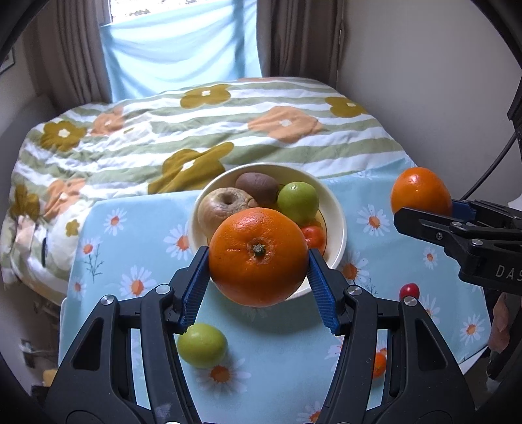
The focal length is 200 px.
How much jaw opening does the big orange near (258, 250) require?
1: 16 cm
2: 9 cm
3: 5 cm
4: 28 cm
3
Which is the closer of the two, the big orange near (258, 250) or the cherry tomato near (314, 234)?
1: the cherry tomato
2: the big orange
2
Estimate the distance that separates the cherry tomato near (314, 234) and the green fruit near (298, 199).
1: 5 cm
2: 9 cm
1
